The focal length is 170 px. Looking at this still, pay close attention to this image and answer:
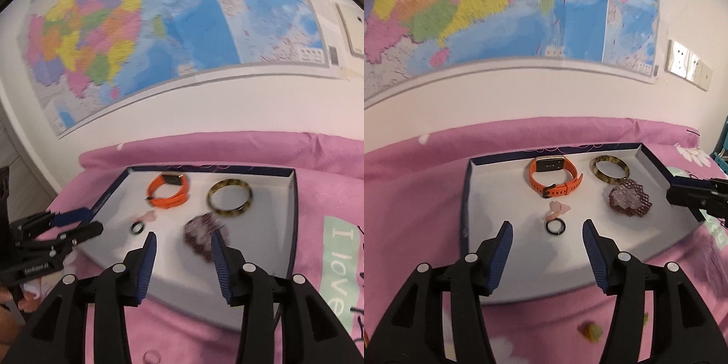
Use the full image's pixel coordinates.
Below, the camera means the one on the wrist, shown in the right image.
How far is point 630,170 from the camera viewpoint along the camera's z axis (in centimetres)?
26.4

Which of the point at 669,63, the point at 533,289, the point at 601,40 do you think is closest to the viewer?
the point at 533,289

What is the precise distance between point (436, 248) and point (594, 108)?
1.141 feet

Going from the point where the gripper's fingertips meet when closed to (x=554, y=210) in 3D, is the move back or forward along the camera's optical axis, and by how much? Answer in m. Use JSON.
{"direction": "forward", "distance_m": 0.068}

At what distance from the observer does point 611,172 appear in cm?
25.9

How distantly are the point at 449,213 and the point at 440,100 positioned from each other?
19.0cm

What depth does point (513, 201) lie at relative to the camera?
208 mm

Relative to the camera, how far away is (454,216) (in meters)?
0.186

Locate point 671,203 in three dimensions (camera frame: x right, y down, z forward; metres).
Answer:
(0.117, 0.020, 0.128)

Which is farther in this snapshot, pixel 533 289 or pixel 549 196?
pixel 549 196

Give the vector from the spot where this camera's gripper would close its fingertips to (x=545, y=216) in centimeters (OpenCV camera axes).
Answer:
(-0.1, 0.6, 6.6)

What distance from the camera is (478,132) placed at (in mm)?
271

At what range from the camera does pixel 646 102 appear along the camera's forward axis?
12.47 inches

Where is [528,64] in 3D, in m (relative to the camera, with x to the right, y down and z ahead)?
(-0.029, -0.187, 0.228)

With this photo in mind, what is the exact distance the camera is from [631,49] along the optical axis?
226mm

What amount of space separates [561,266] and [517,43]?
30.6 centimetres

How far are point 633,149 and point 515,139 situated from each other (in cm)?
21.5

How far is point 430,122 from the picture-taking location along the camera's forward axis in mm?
246

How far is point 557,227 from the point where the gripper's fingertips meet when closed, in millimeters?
60

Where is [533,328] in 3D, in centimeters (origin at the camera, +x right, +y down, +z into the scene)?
(-1.1, 12.8, 11.0)

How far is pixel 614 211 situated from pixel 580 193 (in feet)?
0.166

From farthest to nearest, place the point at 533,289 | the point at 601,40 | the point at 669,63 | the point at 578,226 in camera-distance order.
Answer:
1. the point at 669,63
2. the point at 601,40
3. the point at 578,226
4. the point at 533,289

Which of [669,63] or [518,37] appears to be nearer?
[518,37]

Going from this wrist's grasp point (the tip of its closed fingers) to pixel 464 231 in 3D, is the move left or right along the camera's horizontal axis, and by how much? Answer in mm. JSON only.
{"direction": "left", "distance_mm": 80}

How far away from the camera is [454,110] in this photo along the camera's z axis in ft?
0.812

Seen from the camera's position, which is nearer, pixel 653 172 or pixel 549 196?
pixel 549 196

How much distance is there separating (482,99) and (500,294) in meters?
0.278
